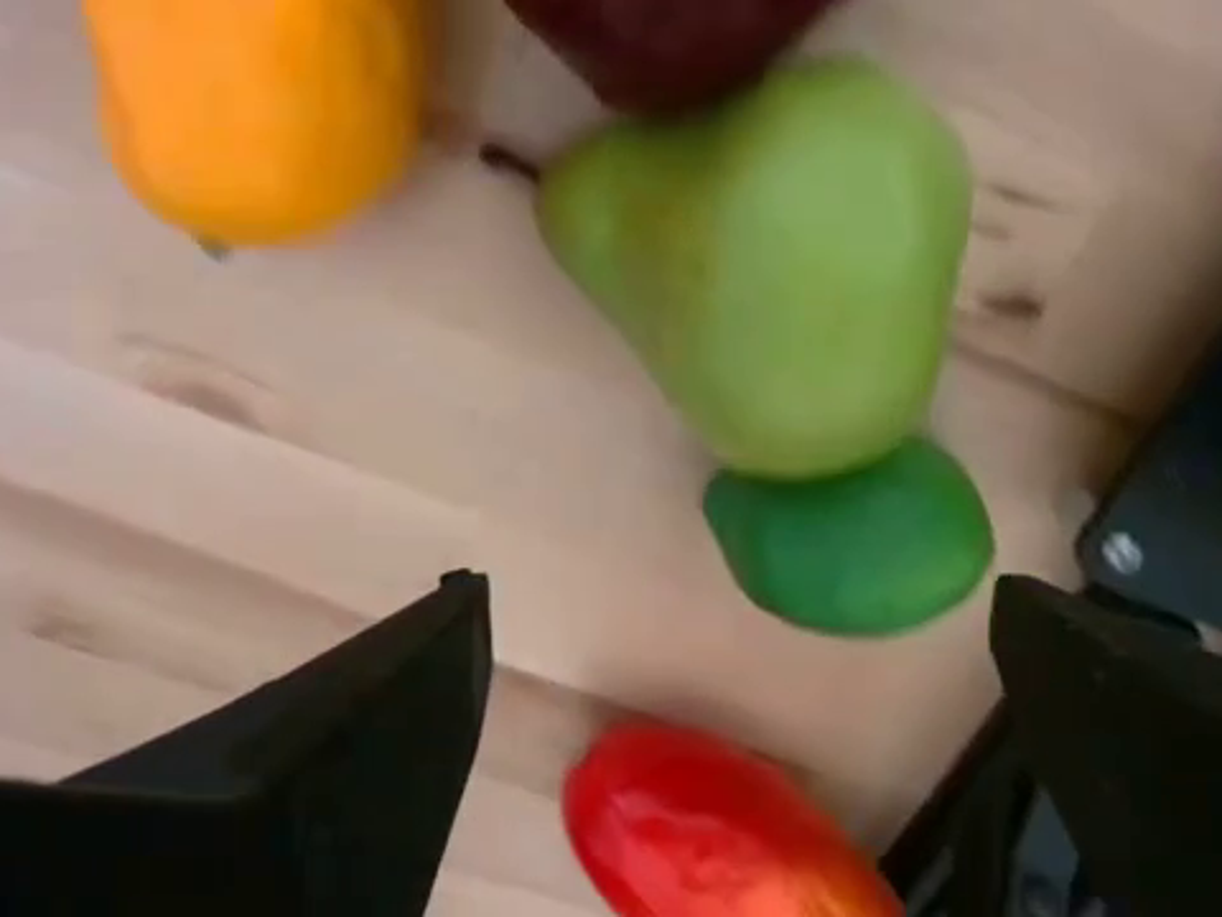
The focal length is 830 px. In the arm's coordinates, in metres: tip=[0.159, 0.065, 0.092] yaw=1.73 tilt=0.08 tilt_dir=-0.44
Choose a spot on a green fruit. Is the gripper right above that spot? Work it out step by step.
Green fruit: at (752, 225)
Spot straight below the gripper: (743, 459)
Error right in the image ≈ 0.000 m
Error up in the image ≈ 0.043 m
Image right, in the arm's axes = (cos(yaw), sin(yaw)) = (cos(1.73), sin(1.73)) = (-0.159, 0.987)
Image up, in the arm's axes = (-sin(yaw), cos(yaw)) = (-0.987, -0.159)
Move = error right × image right + error up × image up = 0.000 × (-0.159, 0.987) + 0.043 × (-0.987, -0.159) = (-0.042, -0.007) m
Goal = tip + move = (0.159, 0.065) + (-0.042, -0.007) = (0.117, 0.058) m
Length of the move = √((-0.042)² + (-0.007)²) = 0.043 m
Lined up (within 0.02 m)? 0.043 ≥ 0.02, so no
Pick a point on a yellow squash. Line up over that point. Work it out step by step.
Yellow squash: at (260, 90)
Spot straight below the gripper: (743, 459)
Error right in the image ≈ -0.083 m
Error up in the image ≈ 0.062 m
Image right, in the arm's axes = (cos(yaw), sin(yaw)) = (cos(1.73), sin(1.73)) = (-0.159, 0.987)
Image up, in the arm's axes = (-sin(yaw), cos(yaw)) = (-0.987, -0.159)
Move = error right × image right + error up × image up = -0.083 × (-0.159, 0.987) + 0.062 × (-0.987, -0.159) = (-0.048, -0.092) m
Goal = tip + move = (0.159, 0.065) + (-0.048, -0.092) = (0.111, -0.027) m
Length of the move = √((-0.048)² + (-0.092)²) = 0.104 m
Lined up before the move (within 0.02 m)? 0.104 ≥ 0.02, so no
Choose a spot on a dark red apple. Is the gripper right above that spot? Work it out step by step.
Dark red apple: at (663, 52)
Spot straight below the gripper: (743, 459)
Error right in the image ≈ -0.015 m
Error up in the image ≈ 0.068 m
Image right, in the arm's axes = (cos(yaw), sin(yaw)) = (cos(1.73), sin(1.73)) = (-0.159, 0.987)
Image up, in the arm's axes = (-sin(yaw), cos(yaw)) = (-0.987, -0.159)
Move = error right × image right + error up × image up = -0.015 × (-0.159, 0.987) + 0.068 × (-0.987, -0.159) = (-0.065, -0.026) m
Goal = tip + move = (0.159, 0.065) + (-0.065, -0.026) = (0.094, 0.039) m
Length of the move = √((-0.065)² + (-0.026)²) = 0.070 m
Lined up (within 0.02 m)? 0.070 ≥ 0.02, so no
